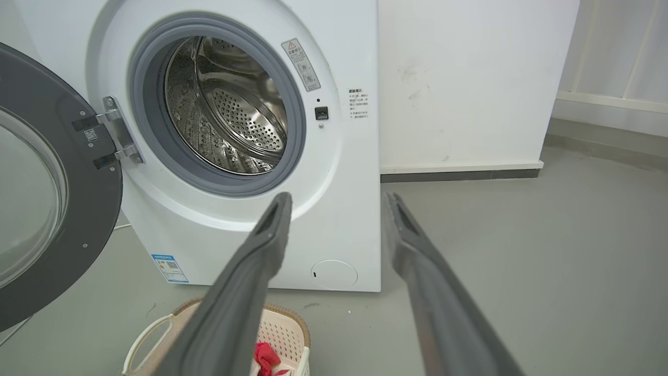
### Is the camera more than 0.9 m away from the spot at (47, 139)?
No

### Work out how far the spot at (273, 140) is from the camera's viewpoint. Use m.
0.90 m

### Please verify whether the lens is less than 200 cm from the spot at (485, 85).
Yes

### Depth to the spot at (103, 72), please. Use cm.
47 cm

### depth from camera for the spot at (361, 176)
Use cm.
48 cm

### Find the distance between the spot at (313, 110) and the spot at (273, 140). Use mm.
487 mm

